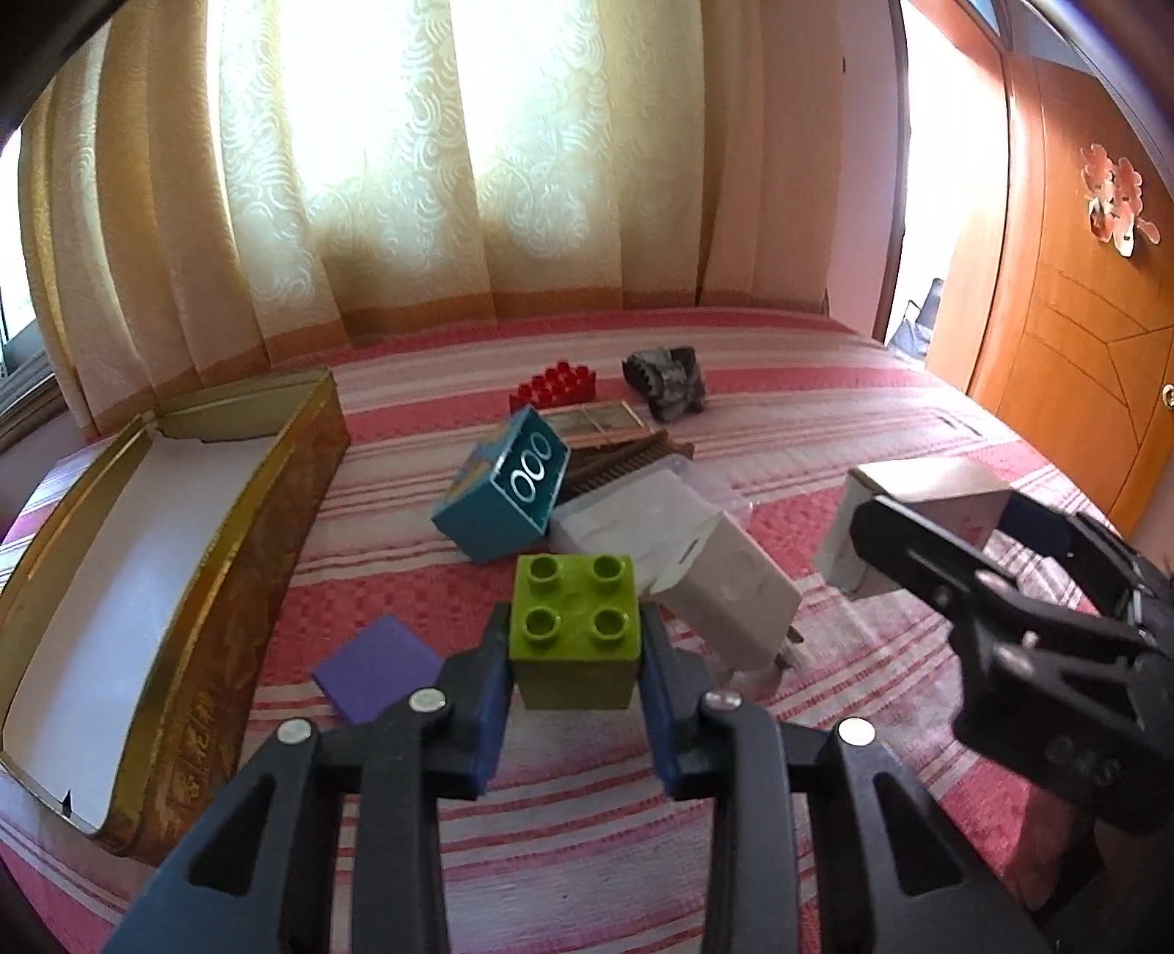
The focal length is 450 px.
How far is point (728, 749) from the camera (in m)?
0.07
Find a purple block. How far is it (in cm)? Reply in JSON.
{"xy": [375, 668], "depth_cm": 13.0}
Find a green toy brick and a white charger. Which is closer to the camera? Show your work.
Green toy brick: pixel (574, 633), depth ≈ 10.1 cm
White charger: pixel (723, 588), depth ≈ 14.0 cm
Depths: 10.1 < 14.0
Closer: green toy brick
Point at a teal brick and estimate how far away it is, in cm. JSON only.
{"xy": [503, 492], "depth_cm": 16.5}
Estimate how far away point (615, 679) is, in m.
0.10
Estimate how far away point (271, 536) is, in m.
0.17
